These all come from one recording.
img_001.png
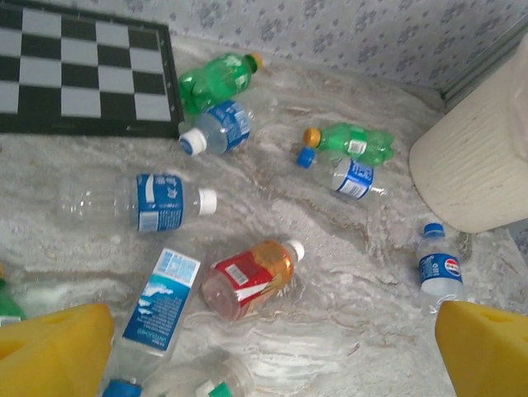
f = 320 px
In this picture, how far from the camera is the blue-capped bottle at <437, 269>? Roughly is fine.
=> about 475 millimeters
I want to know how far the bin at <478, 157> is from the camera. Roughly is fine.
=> about 496 millimeters
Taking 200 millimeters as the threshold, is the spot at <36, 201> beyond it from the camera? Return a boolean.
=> true
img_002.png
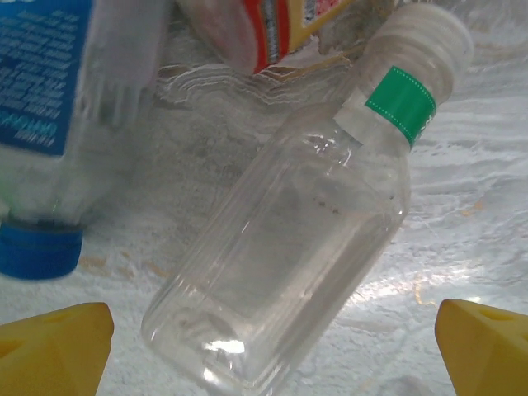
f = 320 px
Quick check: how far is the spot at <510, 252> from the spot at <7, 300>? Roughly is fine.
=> about 268 millimeters
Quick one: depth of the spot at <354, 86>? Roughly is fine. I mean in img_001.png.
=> about 683 millimeters
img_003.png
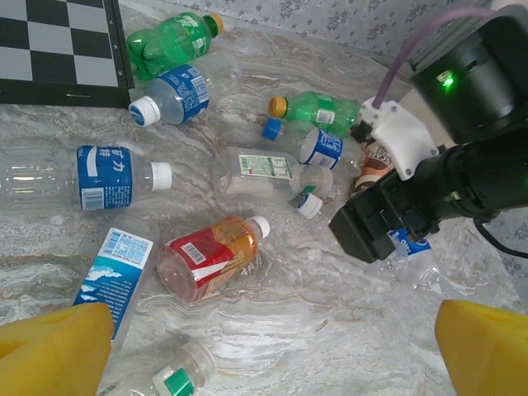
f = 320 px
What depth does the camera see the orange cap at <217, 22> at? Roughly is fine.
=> about 481 millimeters
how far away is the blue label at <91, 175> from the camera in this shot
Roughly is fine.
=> about 295 millimeters
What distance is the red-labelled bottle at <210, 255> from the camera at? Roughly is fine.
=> about 312 millimeters
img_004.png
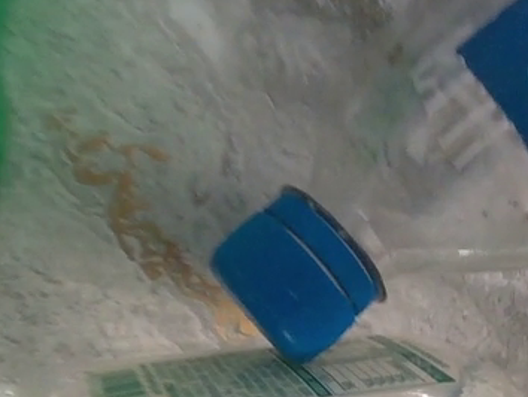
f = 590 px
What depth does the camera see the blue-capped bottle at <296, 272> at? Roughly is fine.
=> about 107 millimeters
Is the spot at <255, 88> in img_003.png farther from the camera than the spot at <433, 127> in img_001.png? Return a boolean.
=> false
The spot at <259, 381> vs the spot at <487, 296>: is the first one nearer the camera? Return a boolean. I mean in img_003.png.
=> true
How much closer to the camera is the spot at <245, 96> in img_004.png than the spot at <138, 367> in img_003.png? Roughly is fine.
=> 163 millimeters
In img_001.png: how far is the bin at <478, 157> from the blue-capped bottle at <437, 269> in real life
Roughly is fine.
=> about 185 millimeters
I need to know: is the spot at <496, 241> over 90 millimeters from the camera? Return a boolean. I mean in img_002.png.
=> true
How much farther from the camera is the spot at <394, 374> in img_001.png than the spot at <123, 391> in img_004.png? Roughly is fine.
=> 321 millimeters
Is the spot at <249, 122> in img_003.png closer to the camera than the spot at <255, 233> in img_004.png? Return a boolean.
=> false
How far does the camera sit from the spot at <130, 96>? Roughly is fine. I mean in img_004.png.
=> about 136 millimeters
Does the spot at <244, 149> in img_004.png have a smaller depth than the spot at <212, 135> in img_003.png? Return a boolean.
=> true
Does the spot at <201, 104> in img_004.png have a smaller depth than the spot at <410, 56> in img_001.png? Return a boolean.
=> true
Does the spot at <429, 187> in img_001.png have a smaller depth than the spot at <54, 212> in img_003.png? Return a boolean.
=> false
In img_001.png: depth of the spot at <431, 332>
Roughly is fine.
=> about 478 millimeters
